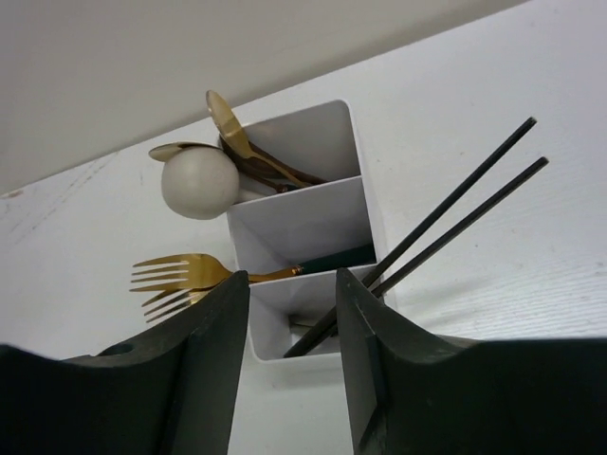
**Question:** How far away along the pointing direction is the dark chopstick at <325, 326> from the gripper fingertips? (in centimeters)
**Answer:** 3.3 cm

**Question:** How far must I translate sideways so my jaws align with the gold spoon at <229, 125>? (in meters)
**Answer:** 0.041 m left

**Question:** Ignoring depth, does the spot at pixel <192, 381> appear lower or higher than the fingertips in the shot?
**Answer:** lower

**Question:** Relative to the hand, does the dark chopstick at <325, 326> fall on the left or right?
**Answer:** right

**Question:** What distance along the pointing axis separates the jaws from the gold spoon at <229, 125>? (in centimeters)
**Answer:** 11.6 cm

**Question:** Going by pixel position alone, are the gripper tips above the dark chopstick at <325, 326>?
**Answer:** yes

